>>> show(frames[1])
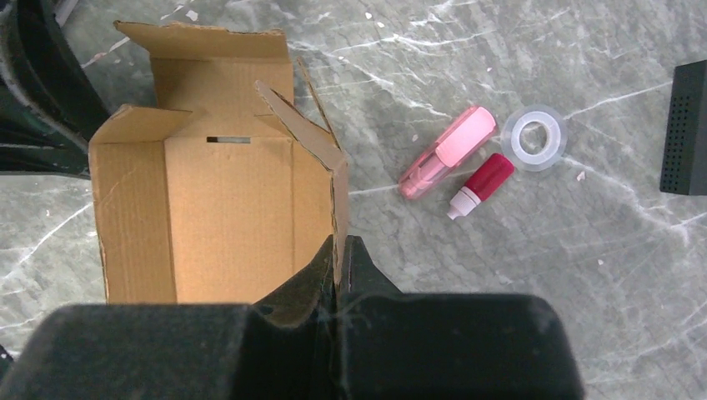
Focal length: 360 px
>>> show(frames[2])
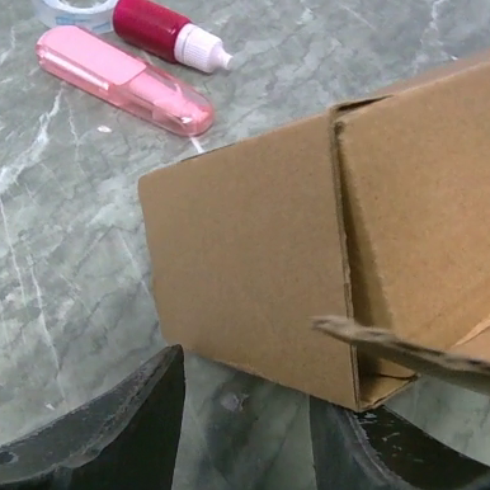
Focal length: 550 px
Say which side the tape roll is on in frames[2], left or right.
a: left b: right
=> a
